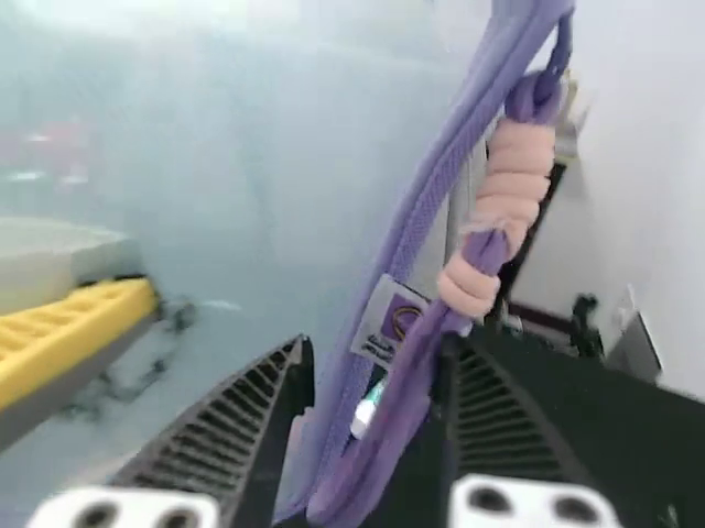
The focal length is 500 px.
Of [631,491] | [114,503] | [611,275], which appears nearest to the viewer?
[114,503]

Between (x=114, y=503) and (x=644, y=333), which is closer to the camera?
(x=114, y=503)

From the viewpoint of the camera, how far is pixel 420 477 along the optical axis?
359mm

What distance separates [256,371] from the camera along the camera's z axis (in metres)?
0.112

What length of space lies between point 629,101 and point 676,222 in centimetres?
40.0

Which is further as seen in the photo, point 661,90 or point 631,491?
point 661,90

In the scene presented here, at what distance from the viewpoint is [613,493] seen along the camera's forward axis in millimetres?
377

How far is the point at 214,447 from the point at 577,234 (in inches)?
69.67

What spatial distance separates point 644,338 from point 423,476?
3.819ft

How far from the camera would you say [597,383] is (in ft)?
1.589

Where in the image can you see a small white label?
(393,319)

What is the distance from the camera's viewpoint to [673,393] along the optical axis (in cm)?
49.1

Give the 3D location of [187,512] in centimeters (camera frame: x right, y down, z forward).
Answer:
(-2.2, 3.6, 7.1)

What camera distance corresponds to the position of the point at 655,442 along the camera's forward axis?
0.429 meters

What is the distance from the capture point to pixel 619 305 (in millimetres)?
1569

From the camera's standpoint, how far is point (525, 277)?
5.937 feet

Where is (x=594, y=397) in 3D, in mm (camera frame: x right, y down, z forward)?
(232, 129, 466)

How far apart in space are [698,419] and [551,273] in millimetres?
1346
